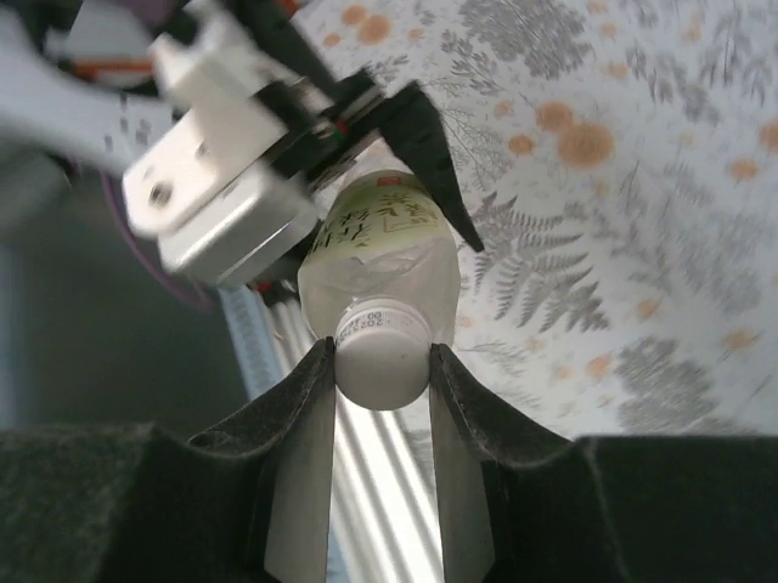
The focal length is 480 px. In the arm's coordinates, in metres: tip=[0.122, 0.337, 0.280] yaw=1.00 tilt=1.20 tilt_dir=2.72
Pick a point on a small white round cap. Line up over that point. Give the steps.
Small white round cap: pixel (381, 377)
Spot straight below the gripper: (385, 350)
Error right in the image ≈ 0.000 m
Error up in the image ≈ -0.009 m
Image right, in the arm's axes = (cos(yaw), sin(yaw)) = (cos(1.00), sin(1.00)) = (0.540, 0.841)
Image up, in the arm's axes = (-sin(yaw), cos(yaw)) = (-0.841, 0.540)
Move = error right * image right + error up * image up = 0.000 * (0.540, 0.841) + (-0.009) * (-0.841, 0.540) = (0.008, -0.005) m
New position = tip + move = (0.122, 0.337) + (0.008, -0.005) = (0.130, 0.332) m
Distance to move = sqrt(0.008^2 + (-0.005)^2) = 0.009 m
Lined up already (within 0.02 m)? 0.009 < 0.02, so yes
